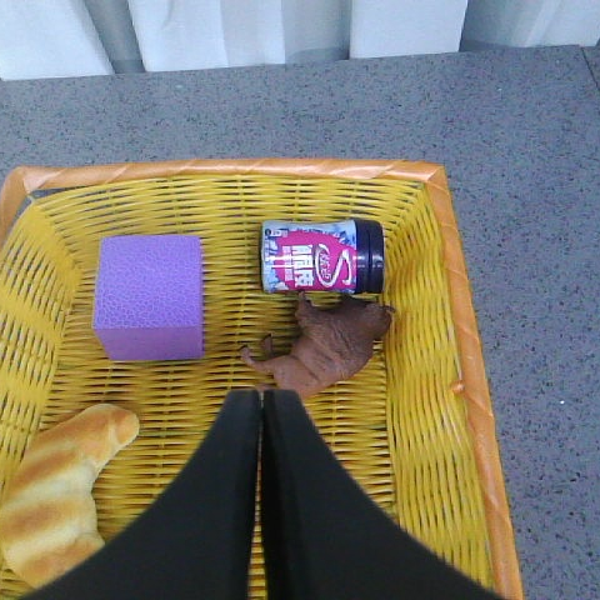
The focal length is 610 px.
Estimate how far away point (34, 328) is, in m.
0.391
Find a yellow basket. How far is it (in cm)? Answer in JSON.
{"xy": [408, 425], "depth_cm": 35.7}
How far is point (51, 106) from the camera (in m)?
0.530
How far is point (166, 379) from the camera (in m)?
0.394
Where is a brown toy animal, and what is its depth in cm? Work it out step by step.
Position in the image: (333, 349)
Edges: (276, 381), (364, 301)
Apparent size = √((364 − 276)² + (381 − 301)²) = 119 px
Actual size ≈ 7.6 cm
Distance = focal length × actual size ÷ apparent size = 610 × 7.6 ÷ 119 = 39.0 cm
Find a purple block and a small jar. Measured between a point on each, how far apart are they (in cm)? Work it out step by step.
Purple block: pixel (149, 299), depth ≈ 35.5 cm
Small jar: pixel (313, 256), depth ≈ 38.7 cm
Gap in the image plane ≈ 10.1 cm
Depth gap = 38.7 − 35.5 = 3.2 cm
Straight-line distance = √(gap in the image plane² + depth gap²) = √(10.1² + 3.2²) = 10.6 cm
